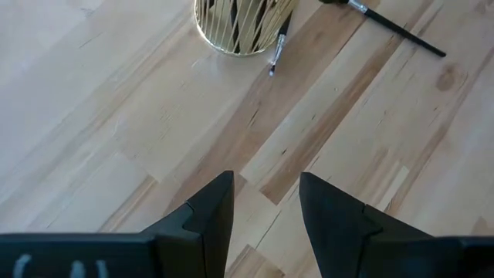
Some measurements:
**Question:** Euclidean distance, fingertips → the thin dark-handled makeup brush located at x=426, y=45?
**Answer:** That's about 26.1 centimetres.

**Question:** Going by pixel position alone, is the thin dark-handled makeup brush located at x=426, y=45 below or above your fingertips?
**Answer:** The thin dark-handled makeup brush located at x=426, y=45 appears above the fingertips in the picture.

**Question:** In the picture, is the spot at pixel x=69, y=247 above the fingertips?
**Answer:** No.

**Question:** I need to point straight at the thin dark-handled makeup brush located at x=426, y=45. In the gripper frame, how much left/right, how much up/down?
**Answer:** It's 17.6 centimetres right and 6.2 centimetres up.

